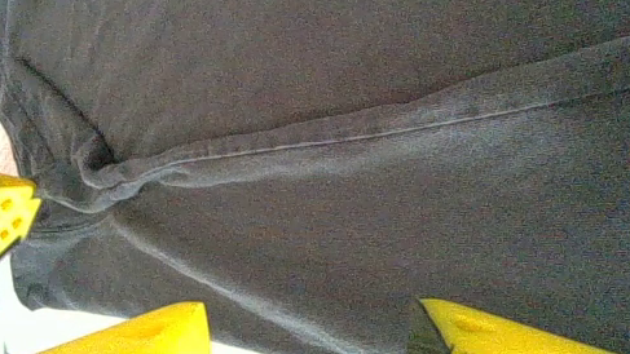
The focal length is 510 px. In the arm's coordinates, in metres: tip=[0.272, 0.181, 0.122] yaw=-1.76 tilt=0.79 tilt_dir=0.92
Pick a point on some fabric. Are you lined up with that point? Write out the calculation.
Fabric: pixel (315, 76)
Where the gripper would land if it went straight down: (522, 203)
Gap right in the picture ~ -0.093 m
Gap up in the picture ~ 0.042 m
Picture right, in the arm's axes = (cos(yaw), sin(yaw)) = (cos(-1.76), sin(-1.76)) = (-0.188, -0.982)
Picture up, in the arm's axes = (-sin(yaw), cos(yaw)) = (0.982, -0.188)
Move = gap right * picture right + gap up * picture up = -0.093 * (-0.188, -0.982) + 0.042 * (0.982, -0.188) = (0.059, 0.083) m
Target = tip + move = (0.272, 0.181) + (0.059, 0.083) = (0.331, 0.264) m
Distance to move = sqrt(0.059**2 + 0.083**2) = 0.102 m
Lined up (within 0.02 m)? 0.102 >= 0.02, so no
